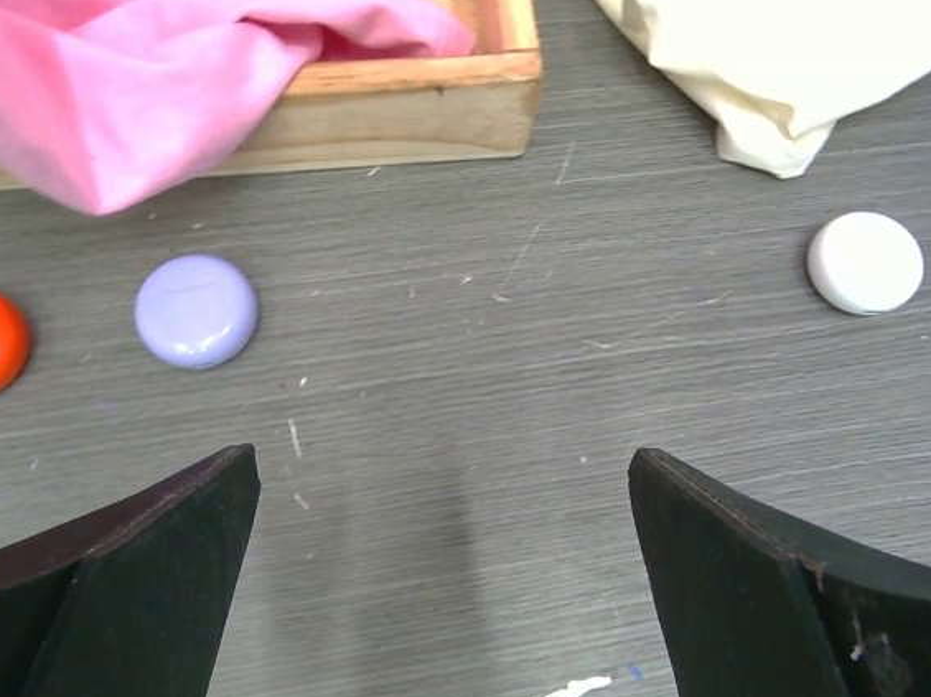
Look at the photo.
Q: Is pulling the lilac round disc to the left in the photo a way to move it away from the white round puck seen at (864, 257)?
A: Yes
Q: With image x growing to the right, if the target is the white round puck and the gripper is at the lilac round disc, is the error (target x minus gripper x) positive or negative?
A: Positive
